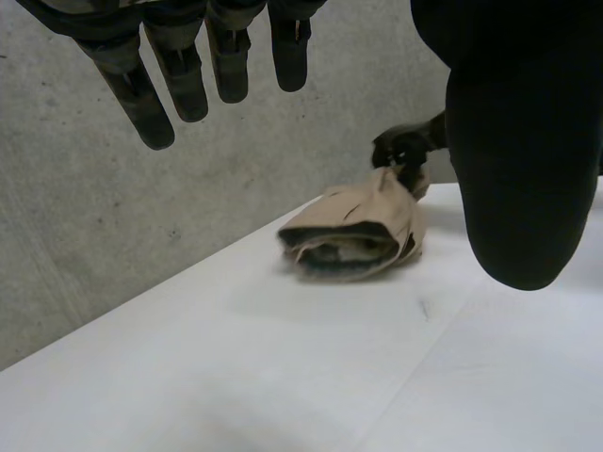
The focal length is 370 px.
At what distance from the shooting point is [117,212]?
2.145ft

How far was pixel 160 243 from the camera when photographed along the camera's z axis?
0.71m

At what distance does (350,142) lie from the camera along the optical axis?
3.530 ft

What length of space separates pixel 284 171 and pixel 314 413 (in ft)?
2.25

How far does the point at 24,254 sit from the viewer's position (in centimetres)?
56.3

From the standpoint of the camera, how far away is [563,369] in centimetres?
26.6

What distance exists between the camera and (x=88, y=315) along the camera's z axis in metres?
0.63

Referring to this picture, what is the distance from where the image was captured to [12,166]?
1.804 feet

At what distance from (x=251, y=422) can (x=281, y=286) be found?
0.795 ft

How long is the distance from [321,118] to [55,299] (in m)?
0.73

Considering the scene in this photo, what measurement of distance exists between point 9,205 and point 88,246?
0.405 feet

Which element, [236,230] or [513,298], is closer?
[513,298]

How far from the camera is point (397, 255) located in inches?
18.64

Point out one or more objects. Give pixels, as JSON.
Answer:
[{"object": "shorts", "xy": [352, 231]}]

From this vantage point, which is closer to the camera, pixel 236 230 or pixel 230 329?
pixel 230 329

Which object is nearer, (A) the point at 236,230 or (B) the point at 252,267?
(B) the point at 252,267

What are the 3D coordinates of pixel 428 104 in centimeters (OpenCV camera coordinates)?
(46.8, -46.6, 137.1)

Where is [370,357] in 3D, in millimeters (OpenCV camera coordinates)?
(62, 117, 337)
